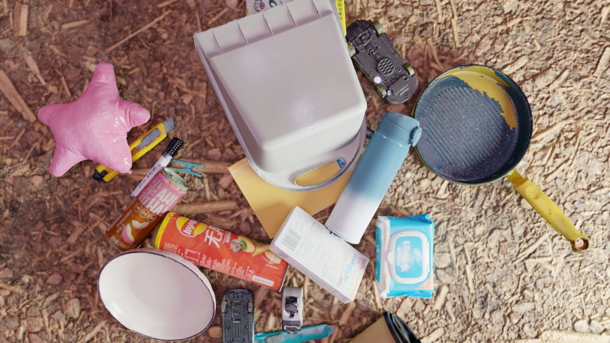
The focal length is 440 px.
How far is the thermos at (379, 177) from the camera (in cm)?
70.2
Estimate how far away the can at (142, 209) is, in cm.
72.2
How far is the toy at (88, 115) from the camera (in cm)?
71.2
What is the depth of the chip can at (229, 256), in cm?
71.6
